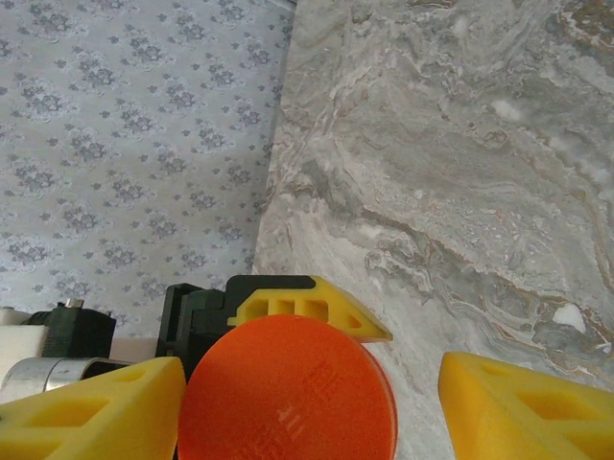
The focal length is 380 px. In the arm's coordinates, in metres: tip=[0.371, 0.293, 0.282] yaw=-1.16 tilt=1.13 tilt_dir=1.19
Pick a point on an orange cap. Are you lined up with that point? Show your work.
Orange cap: at (286, 387)
Going straight down, the gripper lands at: (312, 372)
Offset right in the image ≈ 0.004 m
Offset up in the image ≈ -0.002 m
Image right, in the arm's axes = (cos(yaw), sin(yaw)) = (cos(-1.16), sin(-1.16)) = (0.399, -0.917)
Image up, in the arm's axes = (-sin(yaw), cos(yaw)) = (0.917, 0.399)
Move = offset right × image right + offset up × image up = 0.004 × (0.399, -0.917) + (-0.002) × (0.917, 0.399) = (0.000, -0.004) m
Goal = tip + move = (0.371, 0.293) + (0.000, -0.004) = (0.371, 0.289) m
Distance to move = √(0.000² + (-0.004)²) = 0.004 m
Lined up (within 0.02 m)? 0.004 < 0.02, so yes
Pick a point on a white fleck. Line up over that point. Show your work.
White fleck: at (506, 110)
Going straight down, the gripper lands at: (312, 372)
Offset right in the image ≈ -0.062 m, ignoring height (the point only appears right of the landing spot because of the viewpoint)
Offset up in the image ≈ 0.194 m
Image right, in the arm's axes = (cos(yaw), sin(yaw)) = (cos(-1.16), sin(-1.16)) = (0.399, -0.917)
Image up, in the arm's axes = (-sin(yaw), cos(yaw)) = (0.917, 0.399)
Move = offset right × image right + offset up × image up = -0.062 × (0.399, -0.917) + 0.194 × (0.917, 0.399) = (0.153, 0.134) m
Goal = tip + move = (0.371, 0.293) + (0.153, 0.134) = (0.524, 0.427) m
Distance to move = √(0.153² + 0.134²) = 0.203 m
Lined up before moving (within 0.02 m)? 0.203 ≥ 0.02, so no
